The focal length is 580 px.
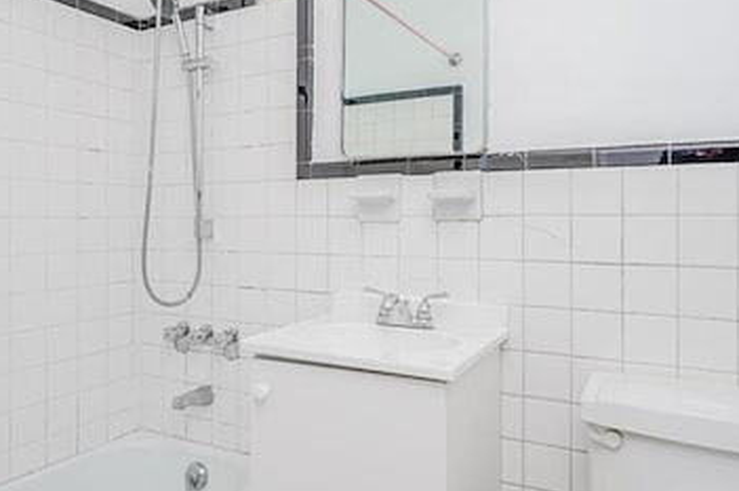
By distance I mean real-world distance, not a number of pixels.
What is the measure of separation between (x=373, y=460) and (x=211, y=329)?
0.87 m

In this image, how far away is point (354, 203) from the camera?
64.5 inches

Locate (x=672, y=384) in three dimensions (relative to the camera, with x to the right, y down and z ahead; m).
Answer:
(0.64, 0.29, 1.28)

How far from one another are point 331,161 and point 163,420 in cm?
109

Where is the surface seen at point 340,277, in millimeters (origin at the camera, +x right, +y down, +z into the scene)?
(-87, 87, 1669)

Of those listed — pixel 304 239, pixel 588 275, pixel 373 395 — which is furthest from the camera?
pixel 304 239

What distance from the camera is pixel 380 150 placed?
1612mm

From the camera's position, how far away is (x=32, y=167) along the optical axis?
1.68 meters

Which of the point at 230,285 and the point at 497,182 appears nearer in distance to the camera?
the point at 497,182

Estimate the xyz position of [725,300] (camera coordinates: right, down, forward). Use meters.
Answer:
(0.76, 0.11, 1.28)

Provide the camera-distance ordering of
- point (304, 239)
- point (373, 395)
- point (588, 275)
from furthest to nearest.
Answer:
point (304, 239), point (588, 275), point (373, 395)

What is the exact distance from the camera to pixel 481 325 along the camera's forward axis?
4.89ft

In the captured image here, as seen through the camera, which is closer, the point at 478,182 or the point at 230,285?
the point at 478,182

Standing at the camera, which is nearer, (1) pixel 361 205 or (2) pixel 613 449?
(2) pixel 613 449

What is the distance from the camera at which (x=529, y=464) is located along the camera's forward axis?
57.3 inches

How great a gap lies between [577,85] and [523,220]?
35 cm

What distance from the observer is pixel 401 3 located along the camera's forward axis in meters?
1.57

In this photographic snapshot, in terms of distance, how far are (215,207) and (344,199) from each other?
0.47 meters

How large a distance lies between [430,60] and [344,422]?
0.95 m

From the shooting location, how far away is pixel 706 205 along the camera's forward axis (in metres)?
1.28

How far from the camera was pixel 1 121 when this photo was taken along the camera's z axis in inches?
62.5

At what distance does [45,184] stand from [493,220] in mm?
1330

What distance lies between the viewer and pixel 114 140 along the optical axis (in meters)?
1.95
